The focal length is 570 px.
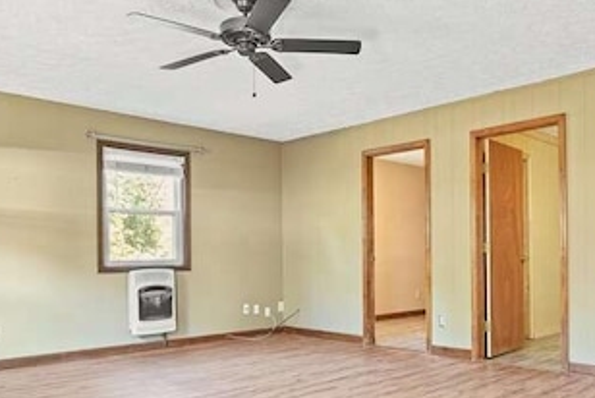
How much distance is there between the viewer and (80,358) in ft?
18.4

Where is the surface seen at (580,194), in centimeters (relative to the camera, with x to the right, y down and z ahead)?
(234, -3, 456)

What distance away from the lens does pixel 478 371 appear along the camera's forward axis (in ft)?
15.1

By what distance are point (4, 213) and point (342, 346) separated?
3.54 metres

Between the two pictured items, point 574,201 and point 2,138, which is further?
point 2,138

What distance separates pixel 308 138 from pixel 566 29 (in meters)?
3.84

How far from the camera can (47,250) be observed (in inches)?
220

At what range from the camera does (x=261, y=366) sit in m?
5.08

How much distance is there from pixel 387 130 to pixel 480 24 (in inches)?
102

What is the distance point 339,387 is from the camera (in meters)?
4.17

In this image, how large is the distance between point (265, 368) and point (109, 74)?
2.78 meters

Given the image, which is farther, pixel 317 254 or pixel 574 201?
pixel 317 254

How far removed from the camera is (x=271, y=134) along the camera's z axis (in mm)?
7168

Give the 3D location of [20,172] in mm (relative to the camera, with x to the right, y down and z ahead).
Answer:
(-2511, -200, 5544)

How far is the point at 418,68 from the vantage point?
4.65m

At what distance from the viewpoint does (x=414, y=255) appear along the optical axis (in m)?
9.16

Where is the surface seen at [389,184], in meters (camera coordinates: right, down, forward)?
(1.46, -0.19, 8.89)

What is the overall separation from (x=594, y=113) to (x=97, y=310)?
4.93 meters

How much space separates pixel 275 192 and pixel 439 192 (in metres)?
2.47

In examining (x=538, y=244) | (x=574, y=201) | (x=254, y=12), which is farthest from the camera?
(x=538, y=244)

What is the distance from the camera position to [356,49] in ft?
11.2

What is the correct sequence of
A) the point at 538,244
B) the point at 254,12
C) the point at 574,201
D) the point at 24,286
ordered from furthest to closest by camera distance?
the point at 538,244, the point at 24,286, the point at 574,201, the point at 254,12

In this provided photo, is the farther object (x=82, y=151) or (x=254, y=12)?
(x=82, y=151)
